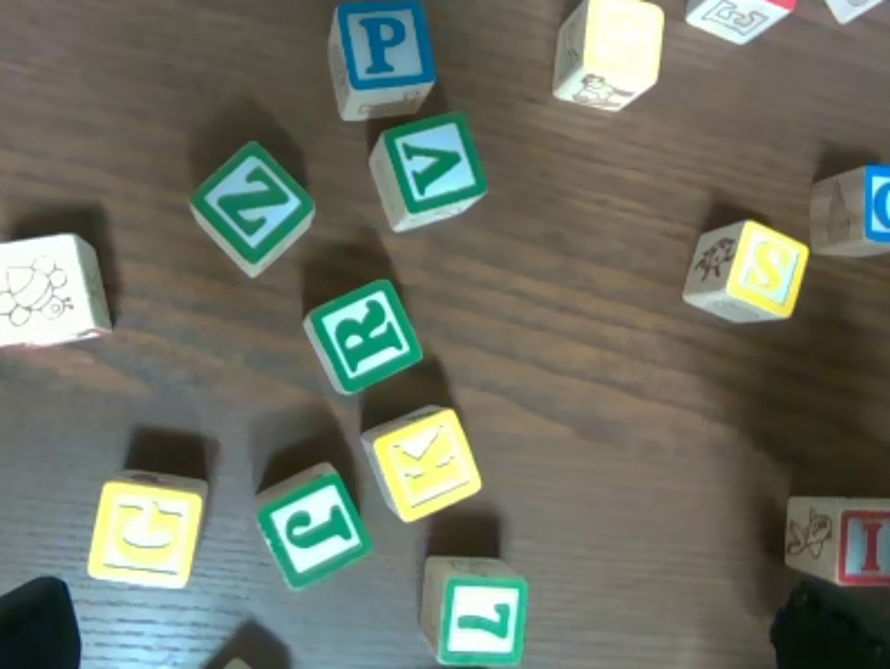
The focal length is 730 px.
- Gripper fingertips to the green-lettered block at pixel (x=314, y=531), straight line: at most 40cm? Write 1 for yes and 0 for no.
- 1
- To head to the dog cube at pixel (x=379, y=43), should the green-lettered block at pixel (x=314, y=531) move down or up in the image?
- Up.
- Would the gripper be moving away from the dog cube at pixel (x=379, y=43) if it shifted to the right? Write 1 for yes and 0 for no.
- 1
